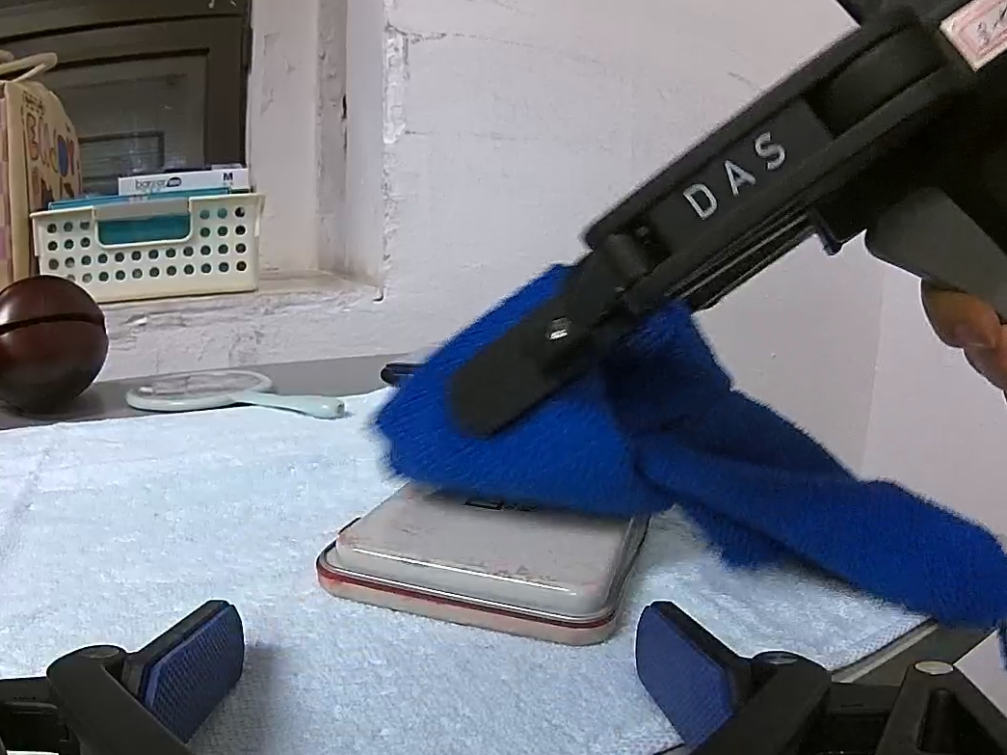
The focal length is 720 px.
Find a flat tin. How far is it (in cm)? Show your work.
Pixel: (490, 564)
Opposite edges: (331, 541), (626, 585)
Size in the image = √((626 - 331)² + (585 - 541)²) = 298 px
True size ≈ 7.5 cm
Depth = focal length × true size / size in the image = 720 × 7.5 / 298 = 18.1 cm
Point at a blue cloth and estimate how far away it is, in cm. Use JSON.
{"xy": [557, 429], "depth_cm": 16.5}
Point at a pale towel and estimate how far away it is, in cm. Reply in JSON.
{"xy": [75, 535], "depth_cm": 21.7}
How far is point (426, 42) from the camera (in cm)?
54.0
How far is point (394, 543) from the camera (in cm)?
18.2
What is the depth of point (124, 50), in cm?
117.8
